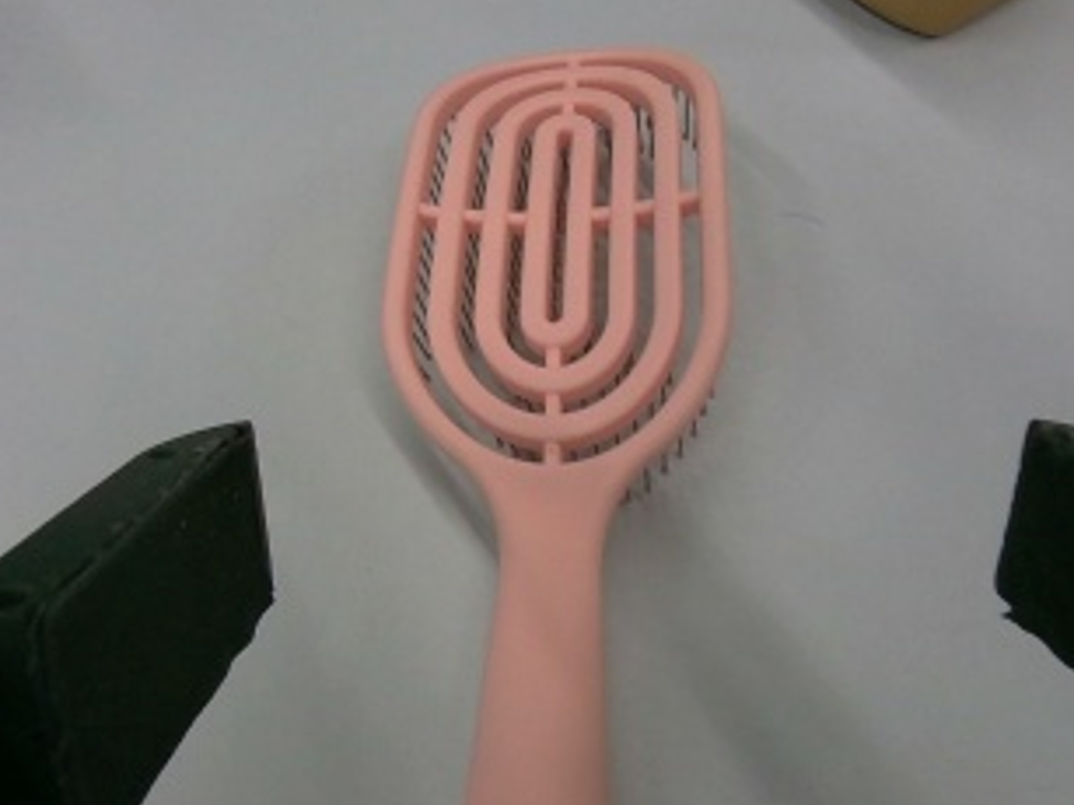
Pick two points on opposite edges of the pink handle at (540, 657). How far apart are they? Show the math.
Real size ≈ 2.1 cm
Edges: (487, 657), (603, 659)
Size in pixels = √((603 − 487)² + (659 − 657)²) = 116 px
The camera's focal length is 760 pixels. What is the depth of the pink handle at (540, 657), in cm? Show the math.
Distance from the camera = focal length × real size / size in pixels = 760 × 2.1 / 116 = 13.8 cm
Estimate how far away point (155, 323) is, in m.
0.196
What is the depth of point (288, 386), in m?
0.188
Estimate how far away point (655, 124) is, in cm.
17.3
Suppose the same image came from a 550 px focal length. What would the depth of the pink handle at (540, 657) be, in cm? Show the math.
Distance from the camera = focal length × real size / size in pixels = 550 × 2.1 / 116 = 10.0 cm
